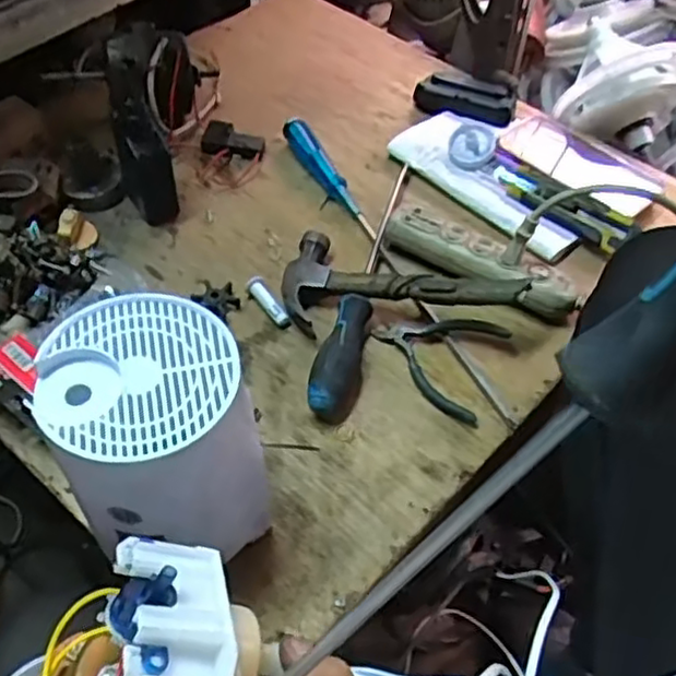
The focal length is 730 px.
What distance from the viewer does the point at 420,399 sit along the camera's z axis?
0.583m

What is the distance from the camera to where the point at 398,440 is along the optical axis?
0.559 metres

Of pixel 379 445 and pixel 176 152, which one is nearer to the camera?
pixel 379 445

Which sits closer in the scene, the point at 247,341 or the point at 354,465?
the point at 354,465

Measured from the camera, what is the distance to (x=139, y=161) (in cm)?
65.5

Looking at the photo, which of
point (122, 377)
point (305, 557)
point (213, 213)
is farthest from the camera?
point (213, 213)

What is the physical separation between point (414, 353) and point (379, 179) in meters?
0.224

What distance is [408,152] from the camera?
75.2 cm

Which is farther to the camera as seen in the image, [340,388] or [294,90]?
[294,90]

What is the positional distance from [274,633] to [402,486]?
0.140 metres

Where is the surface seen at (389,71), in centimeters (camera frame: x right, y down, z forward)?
(6.1, -31.4, 88.8)

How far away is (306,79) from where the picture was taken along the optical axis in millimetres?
858

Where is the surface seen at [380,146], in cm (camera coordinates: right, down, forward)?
(4.5, -19.9, 78.0)

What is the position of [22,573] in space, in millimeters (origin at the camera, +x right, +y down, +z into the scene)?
(-355, 266, 809)

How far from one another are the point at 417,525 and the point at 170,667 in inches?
11.49

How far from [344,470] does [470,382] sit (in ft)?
0.436

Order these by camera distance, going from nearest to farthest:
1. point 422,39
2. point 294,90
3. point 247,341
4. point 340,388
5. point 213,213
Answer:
1. point 340,388
2. point 247,341
3. point 213,213
4. point 294,90
5. point 422,39

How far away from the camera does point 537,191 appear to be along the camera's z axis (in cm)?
72.0

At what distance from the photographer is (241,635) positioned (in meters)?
0.296

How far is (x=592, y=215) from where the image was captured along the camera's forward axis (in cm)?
69.1

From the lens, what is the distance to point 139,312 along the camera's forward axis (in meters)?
0.420

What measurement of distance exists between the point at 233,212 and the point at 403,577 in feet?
1.740

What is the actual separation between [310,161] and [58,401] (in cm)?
43.0
